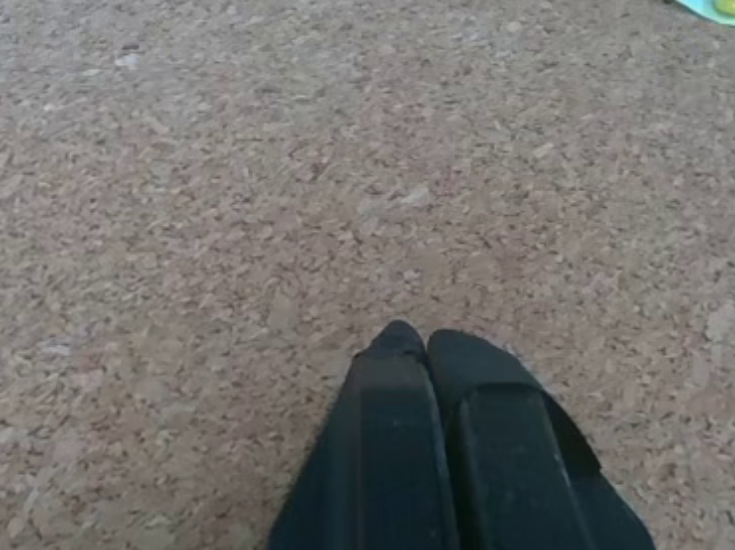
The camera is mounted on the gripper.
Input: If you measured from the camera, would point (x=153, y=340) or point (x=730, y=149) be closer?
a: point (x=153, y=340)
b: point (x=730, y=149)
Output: a
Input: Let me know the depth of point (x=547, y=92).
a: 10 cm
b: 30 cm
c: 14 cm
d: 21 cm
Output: c
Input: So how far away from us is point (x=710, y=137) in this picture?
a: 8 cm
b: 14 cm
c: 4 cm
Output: b
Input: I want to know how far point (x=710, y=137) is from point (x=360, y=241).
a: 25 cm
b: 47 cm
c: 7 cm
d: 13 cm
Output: c
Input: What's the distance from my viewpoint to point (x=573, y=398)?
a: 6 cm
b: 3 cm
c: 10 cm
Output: c
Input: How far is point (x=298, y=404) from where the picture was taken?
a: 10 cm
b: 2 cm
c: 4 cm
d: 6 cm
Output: a
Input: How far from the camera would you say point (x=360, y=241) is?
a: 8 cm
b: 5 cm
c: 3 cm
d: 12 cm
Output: d
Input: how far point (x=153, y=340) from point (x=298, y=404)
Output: 2 cm.
